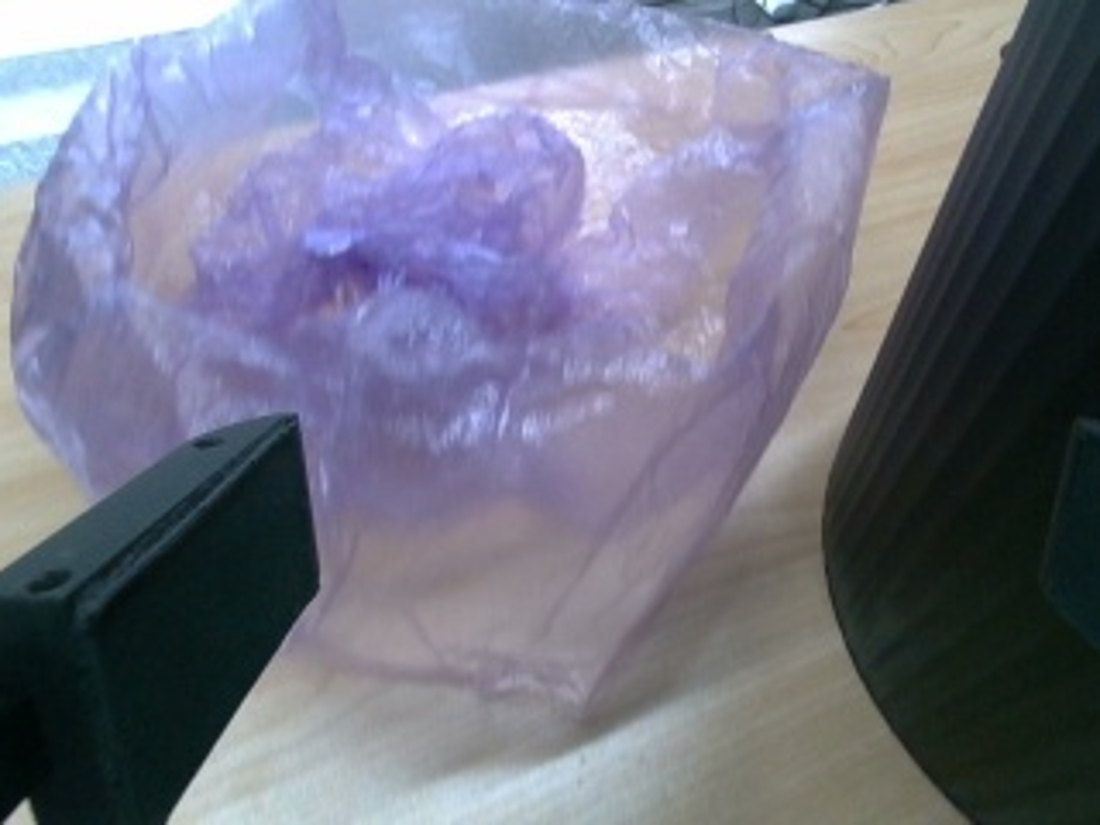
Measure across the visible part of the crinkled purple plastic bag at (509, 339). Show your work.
True size ≈ 19.3 cm
Edges: (29, 232), (787, 401)
Size in pixels = √((787 - 29)² + (401 - 232)²) = 777 px
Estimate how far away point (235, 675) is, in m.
0.072
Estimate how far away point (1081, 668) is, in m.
0.137
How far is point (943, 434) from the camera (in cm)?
16.0
